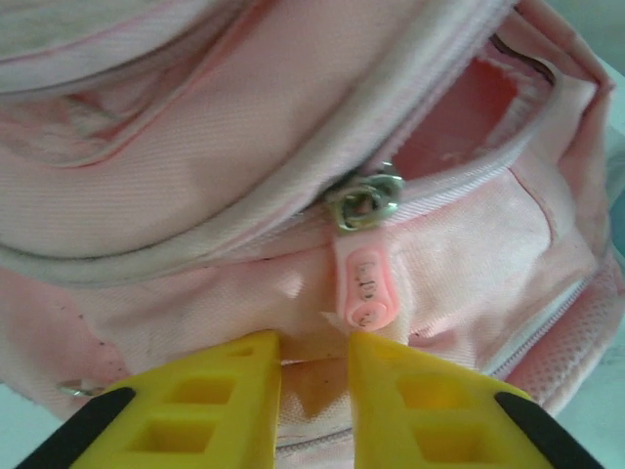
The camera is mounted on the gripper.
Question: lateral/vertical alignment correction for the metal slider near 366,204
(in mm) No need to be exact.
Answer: 10mm to the right, 41mm up

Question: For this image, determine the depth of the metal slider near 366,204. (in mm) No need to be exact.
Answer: 75mm

